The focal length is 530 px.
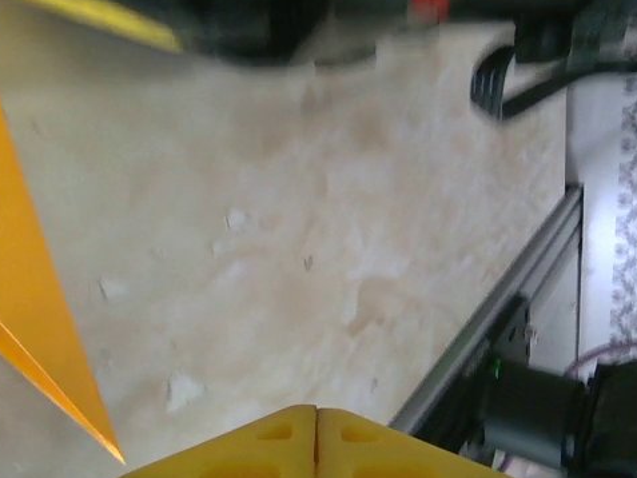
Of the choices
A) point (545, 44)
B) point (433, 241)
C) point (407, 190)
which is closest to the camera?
point (545, 44)

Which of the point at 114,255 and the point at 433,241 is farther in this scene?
the point at 433,241

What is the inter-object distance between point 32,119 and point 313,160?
0.341 ft

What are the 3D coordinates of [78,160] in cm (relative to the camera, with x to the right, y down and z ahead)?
(-5.9, -1.9, 12.8)

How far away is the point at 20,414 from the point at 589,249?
23.98 inches

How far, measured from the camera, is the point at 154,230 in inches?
5.83

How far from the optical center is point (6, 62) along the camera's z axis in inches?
4.44

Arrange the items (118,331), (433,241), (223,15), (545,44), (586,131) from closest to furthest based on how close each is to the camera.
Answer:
(223,15)
(545,44)
(118,331)
(433,241)
(586,131)

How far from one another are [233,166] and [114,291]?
5.5cm

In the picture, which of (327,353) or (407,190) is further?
(407,190)

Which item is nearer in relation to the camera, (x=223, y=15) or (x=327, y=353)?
(x=223, y=15)

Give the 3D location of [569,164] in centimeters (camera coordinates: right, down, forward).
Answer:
(27.3, -8.1, 57.2)

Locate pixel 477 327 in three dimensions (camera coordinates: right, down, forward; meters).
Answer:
(0.109, 0.061, 0.360)

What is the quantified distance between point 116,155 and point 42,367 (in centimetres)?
5.6

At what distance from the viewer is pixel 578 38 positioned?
0.113 meters

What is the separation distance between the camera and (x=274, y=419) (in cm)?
8.4

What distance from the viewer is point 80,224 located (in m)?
0.130

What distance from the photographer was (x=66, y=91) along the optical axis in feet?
0.407

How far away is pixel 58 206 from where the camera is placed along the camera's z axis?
0.412 feet

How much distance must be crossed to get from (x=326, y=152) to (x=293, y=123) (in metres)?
0.023

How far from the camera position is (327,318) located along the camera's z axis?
22.0 centimetres

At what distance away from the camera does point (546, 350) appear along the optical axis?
542 millimetres

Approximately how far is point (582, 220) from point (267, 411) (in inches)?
20.21
